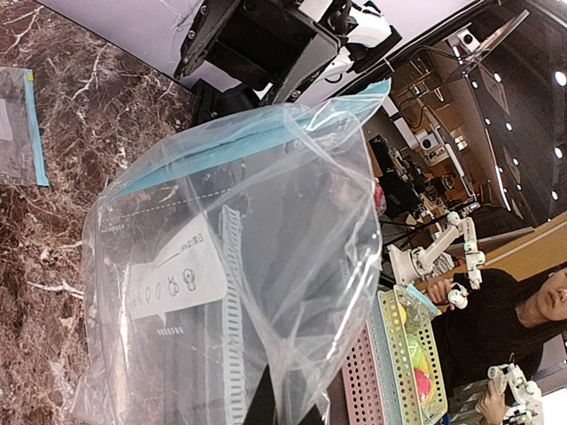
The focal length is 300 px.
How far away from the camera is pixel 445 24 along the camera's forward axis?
54.5 centimetres

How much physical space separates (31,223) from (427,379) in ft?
2.36

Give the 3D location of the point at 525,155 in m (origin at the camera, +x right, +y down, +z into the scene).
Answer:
(3.863, -0.903, 3.532)

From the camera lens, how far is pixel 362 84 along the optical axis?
700mm

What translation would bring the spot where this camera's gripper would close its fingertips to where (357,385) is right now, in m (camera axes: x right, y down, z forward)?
(0.157, 0.282, 0.424)

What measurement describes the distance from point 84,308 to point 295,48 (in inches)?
12.94

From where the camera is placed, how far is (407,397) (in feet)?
1.45

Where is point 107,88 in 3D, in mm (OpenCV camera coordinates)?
(-292, -218, 442)

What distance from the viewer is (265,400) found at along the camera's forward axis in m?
0.07

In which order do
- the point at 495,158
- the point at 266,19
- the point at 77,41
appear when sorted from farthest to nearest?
1. the point at 495,158
2. the point at 77,41
3. the point at 266,19

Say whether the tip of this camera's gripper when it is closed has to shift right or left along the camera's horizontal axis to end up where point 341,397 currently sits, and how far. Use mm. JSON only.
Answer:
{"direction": "right", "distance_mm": 129}

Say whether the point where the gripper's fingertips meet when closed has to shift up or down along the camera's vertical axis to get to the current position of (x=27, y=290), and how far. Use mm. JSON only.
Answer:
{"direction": "down", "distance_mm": 27}

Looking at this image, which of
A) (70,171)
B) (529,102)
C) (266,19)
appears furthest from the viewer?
(529,102)

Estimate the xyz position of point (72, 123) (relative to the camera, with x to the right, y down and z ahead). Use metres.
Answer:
(-0.298, -0.132, 0.364)

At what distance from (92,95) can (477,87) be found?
5.71 m

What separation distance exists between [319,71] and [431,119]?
661 millimetres

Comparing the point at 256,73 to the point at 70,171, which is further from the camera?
the point at 70,171

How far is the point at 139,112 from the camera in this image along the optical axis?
0.48 metres

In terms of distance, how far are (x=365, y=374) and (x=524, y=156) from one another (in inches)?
194.06

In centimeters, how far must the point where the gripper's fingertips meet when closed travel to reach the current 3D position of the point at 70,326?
28.7

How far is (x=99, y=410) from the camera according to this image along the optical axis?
0.765 feet

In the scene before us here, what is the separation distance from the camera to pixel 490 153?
13.710ft

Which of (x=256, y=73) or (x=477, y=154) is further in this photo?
(x=477, y=154)

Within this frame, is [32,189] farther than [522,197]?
No

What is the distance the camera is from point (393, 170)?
3.29 meters

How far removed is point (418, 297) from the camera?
1.896 ft

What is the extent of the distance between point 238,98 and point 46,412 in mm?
504
